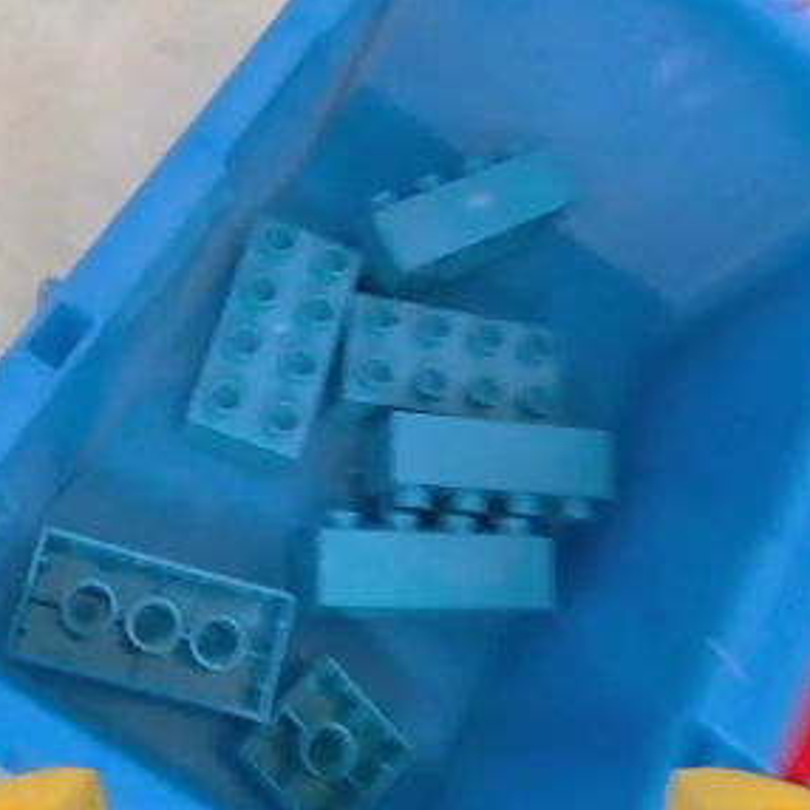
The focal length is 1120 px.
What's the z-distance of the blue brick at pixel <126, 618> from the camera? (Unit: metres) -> 0.267 metres.
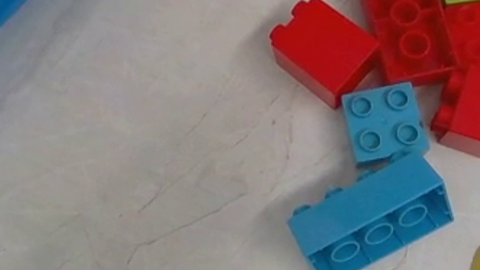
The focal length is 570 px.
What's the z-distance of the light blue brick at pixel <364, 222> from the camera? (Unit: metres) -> 0.230 metres.
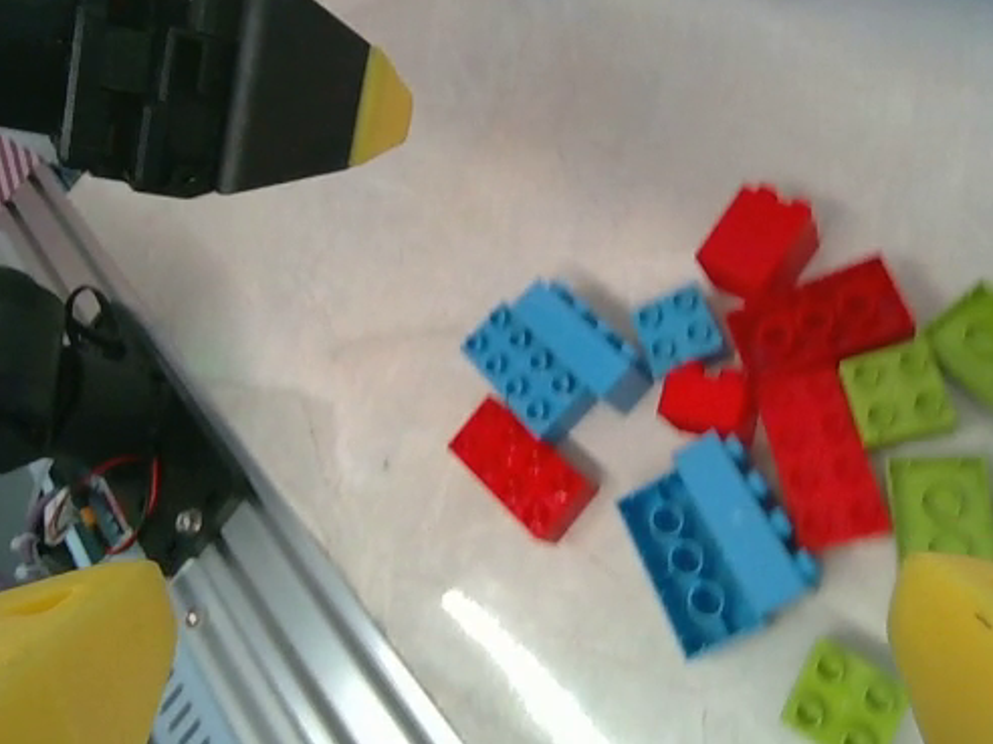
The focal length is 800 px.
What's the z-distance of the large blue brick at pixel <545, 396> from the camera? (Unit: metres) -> 0.348 metres.
